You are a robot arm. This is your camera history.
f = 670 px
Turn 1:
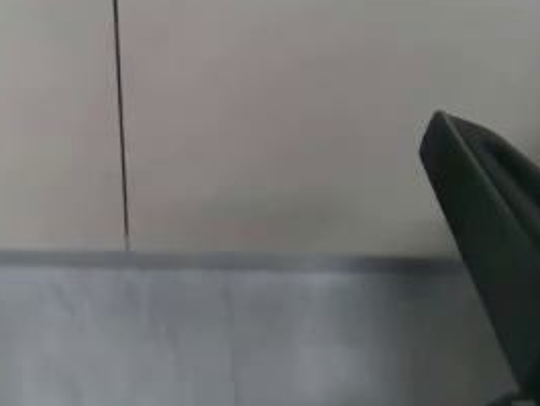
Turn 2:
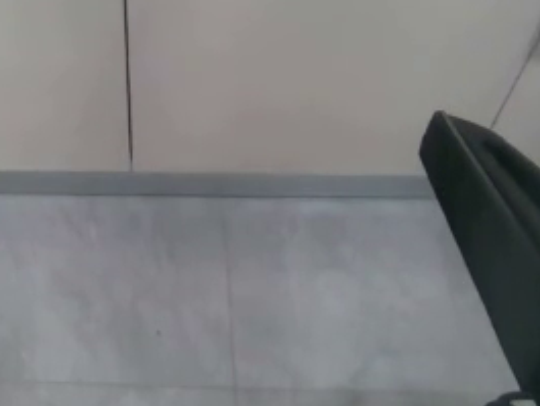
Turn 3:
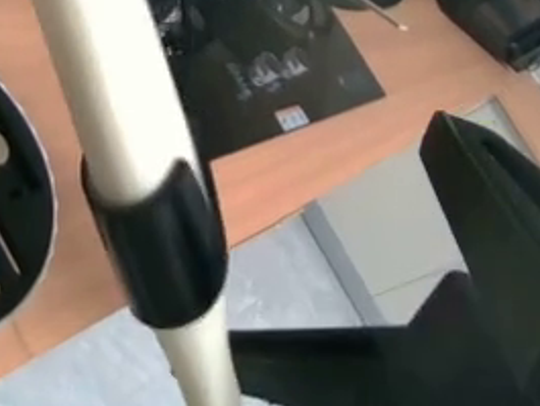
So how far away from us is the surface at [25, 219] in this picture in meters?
0.260
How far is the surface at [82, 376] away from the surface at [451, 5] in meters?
1.155
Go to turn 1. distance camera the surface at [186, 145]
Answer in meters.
0.617
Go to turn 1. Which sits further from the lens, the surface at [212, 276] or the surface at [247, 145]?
surface at [212, 276]
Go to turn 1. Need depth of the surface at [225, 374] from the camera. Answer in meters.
0.814
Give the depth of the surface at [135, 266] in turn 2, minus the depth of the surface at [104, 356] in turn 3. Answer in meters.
-0.562
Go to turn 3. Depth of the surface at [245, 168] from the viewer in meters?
0.707
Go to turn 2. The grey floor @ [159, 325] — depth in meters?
0.846
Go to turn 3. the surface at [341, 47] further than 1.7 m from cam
no
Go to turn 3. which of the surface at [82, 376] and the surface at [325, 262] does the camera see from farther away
surface at [325, 262]
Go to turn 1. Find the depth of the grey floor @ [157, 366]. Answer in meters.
0.808
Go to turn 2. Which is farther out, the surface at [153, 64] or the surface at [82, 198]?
surface at [82, 198]
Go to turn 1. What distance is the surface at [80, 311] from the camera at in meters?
0.835
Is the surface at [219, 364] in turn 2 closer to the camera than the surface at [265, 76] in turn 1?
no
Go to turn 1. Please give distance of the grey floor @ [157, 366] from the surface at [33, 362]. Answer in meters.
0.153
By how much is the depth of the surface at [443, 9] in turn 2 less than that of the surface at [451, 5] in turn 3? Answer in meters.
0.858
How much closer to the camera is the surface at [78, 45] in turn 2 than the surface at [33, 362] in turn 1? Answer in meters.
0.123
